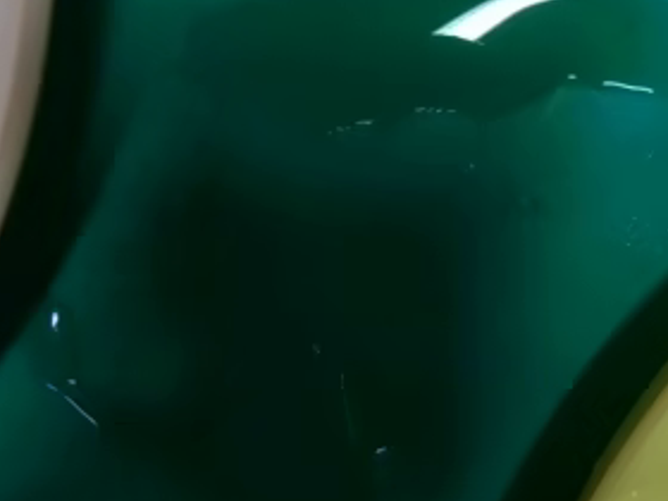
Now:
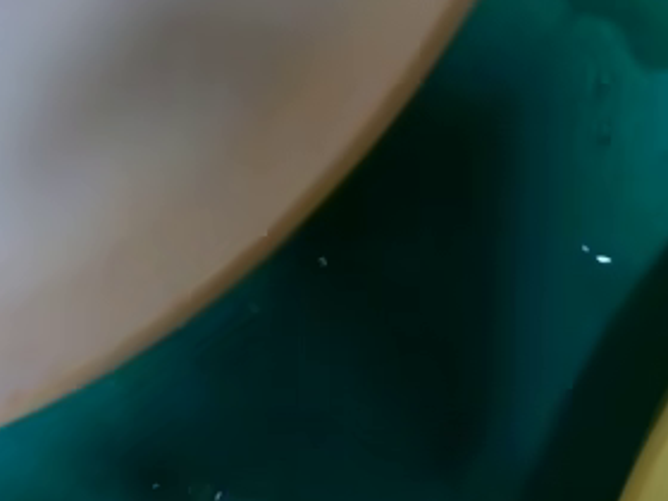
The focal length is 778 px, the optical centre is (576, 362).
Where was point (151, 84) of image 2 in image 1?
out of view
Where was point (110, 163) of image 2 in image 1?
out of view
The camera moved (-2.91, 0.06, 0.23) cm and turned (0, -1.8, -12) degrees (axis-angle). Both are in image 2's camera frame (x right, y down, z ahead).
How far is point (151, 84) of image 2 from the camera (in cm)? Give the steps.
Same point in image 1: out of view, so can't triangulate
Estimated depth ~ 7.2 cm
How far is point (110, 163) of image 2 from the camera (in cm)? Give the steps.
Same point in image 1: out of view, so can't triangulate
Estimated depth ~ 7.2 cm
